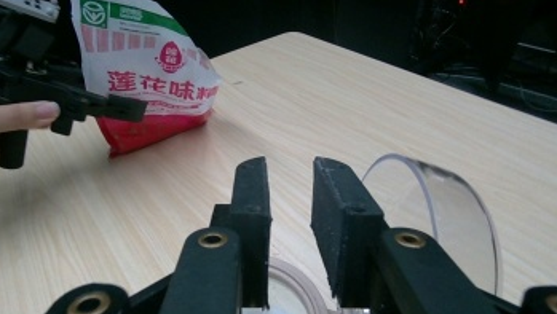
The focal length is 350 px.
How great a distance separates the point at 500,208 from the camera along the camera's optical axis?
0.34m

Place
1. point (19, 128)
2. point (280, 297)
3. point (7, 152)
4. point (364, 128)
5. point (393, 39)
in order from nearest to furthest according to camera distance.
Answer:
point (280, 297)
point (19, 128)
point (7, 152)
point (364, 128)
point (393, 39)

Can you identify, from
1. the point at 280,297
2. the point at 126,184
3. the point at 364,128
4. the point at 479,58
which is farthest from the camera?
the point at 479,58

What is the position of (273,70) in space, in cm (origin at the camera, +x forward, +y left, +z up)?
(57.5, 0.9, 14.2)

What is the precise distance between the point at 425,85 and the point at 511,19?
1268mm

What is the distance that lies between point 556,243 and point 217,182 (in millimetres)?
312

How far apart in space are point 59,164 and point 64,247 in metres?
0.14

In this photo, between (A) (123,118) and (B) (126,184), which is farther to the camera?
(B) (126,184)

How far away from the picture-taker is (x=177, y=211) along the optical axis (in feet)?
1.11

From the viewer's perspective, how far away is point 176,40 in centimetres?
34.2

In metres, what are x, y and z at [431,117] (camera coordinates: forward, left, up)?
(0.459, -0.197, 0.051)

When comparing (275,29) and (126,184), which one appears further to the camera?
(275,29)

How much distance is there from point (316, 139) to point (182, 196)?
6.87 inches

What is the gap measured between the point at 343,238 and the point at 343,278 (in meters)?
0.01

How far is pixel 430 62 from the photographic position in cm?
183.9

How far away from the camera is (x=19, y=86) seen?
277 millimetres

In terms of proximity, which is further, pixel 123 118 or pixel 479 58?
pixel 479 58

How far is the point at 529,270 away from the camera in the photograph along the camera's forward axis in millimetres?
285

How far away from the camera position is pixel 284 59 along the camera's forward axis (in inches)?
23.86

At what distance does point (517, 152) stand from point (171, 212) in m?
0.38

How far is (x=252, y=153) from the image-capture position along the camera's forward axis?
40.8cm

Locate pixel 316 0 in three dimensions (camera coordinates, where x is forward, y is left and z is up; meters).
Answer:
(1.614, -0.173, 0.718)

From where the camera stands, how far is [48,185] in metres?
0.37
